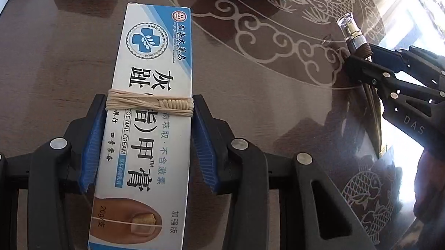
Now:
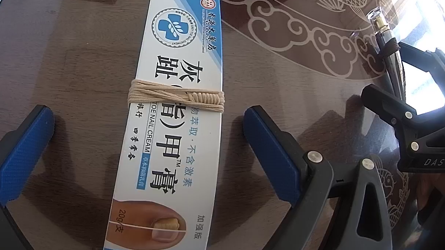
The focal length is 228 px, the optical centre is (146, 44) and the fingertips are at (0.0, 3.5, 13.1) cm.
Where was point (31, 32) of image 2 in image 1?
[31, 43]
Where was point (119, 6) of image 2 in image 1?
[114, 20]
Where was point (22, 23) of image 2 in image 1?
[22, 35]
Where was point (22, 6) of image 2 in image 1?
[22, 18]
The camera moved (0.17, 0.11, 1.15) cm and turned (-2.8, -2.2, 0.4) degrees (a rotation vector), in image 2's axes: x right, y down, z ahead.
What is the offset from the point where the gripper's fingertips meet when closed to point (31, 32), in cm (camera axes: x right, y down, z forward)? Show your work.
In image 1: (31, 43)
Lens distortion: significant, but it mostly cancels in the depth
With the camera's turn undone = (31, 43) rotated by (2.8, 2.2, -0.4) degrees = (42, 33)
Disparity in x = 42 - 31 = 11 px
Pixels from centre = 42 - 146 = -104 px
Depth = (focal length · move right - pixels from centre · move ahead) / disparity = (228 · 0.17 - (-104) · 1.15) / 11 = (38.76 - (-119.6)) / 11 = 158.36 / 11 = 14.4 cm
Right of the camera ≈ -8.0 cm
Down from the camera ≈ -0.9 cm
From the fingertips = (right, down, depth) - fingertips = (-8.0, -0.9, 14.4) - (0.0, 3.5, 13.1) = (-8.0, -4.4, 1.3) cm
Between the fingers? no
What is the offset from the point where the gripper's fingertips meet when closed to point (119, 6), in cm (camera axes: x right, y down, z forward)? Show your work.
In image 1: (114, 20)
Lens distortion: small
With the camera's turn undone = (114, 20) rotated by (2.8, 2.2, -0.4) degrees = (123, 9)
Disparity in x = 123 - 119 = 4 px, too small to triangulate
Estimated depth ≈ 16.1 cm
Right of the camera = (x - centre x) · depth / focal length = (119 - 146) · 16.1 / 228 = -1.9 cm
Down from the camera = (y - centre y) · depth / focal length = (6 - 44) · 16.1 / 228 = -2.7 cm
From the fingertips = (right, down, depth) - fingertips = (-1.9, -2.7, 16.1) - (0.0, 3.5, 13.1) = (-1.9, -6.2, 3.0) cm
Between the fingers? no
